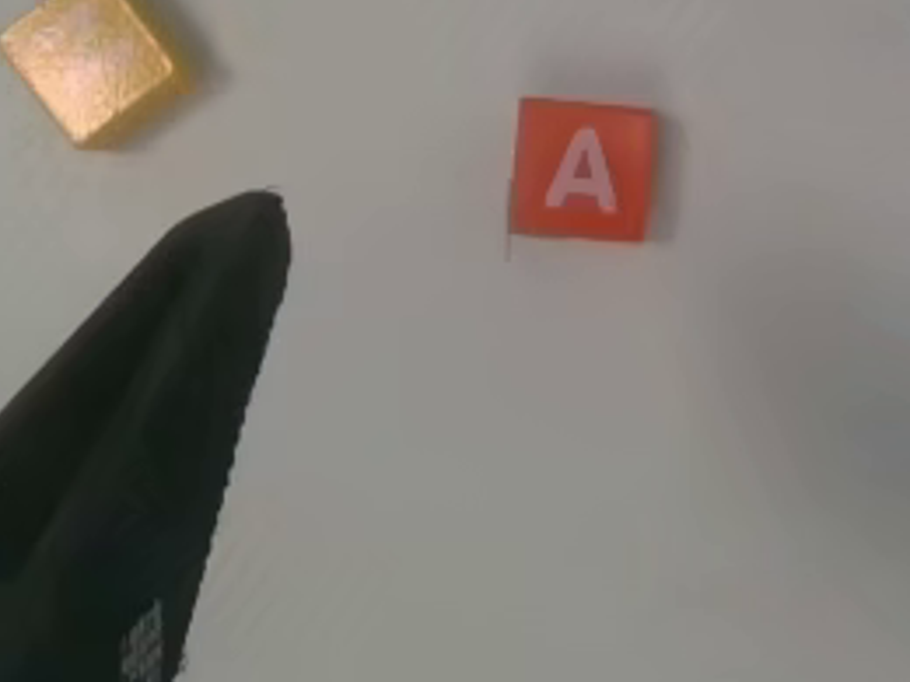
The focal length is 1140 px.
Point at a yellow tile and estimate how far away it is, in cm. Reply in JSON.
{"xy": [82, 47], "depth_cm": 24.0}
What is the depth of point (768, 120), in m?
0.263
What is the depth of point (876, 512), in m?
0.270
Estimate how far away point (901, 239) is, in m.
0.266
